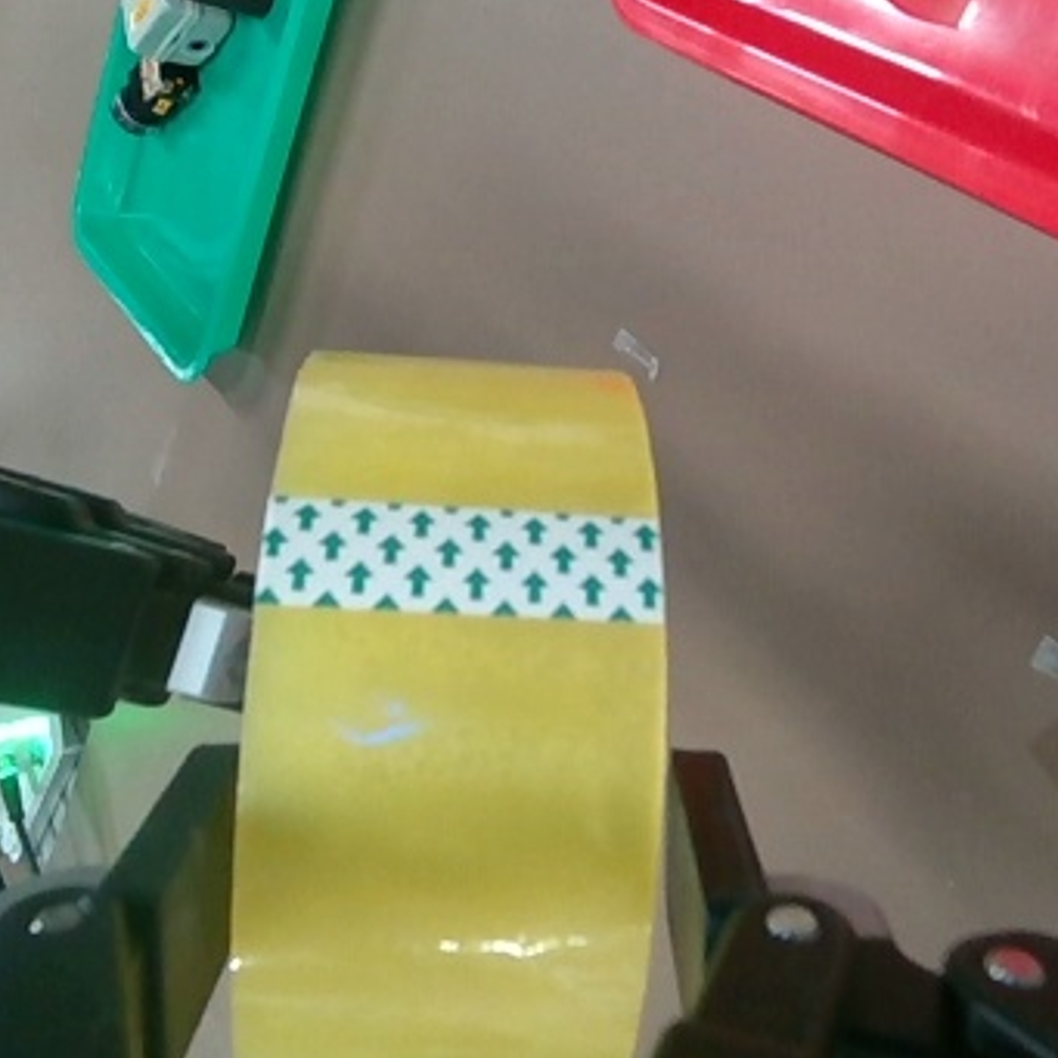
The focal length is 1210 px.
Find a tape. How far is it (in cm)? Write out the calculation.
Position in the image: (457, 671)
Edges: (246, 726), (664, 752)
Apparent size = √((664 - 246)² + (752 - 726)²) = 419 px
Physical size ≈ 4.6 cm
Depth = focal length · physical size / apparent size = 1210 · 4.6 / 419 = 13.3 cm
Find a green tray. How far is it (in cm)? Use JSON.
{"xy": [175, 206], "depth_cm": 83.4}
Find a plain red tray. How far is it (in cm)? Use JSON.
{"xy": [1050, 66], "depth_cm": 36.2}
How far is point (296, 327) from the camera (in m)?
0.704
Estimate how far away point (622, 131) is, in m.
0.506
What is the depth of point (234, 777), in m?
0.150
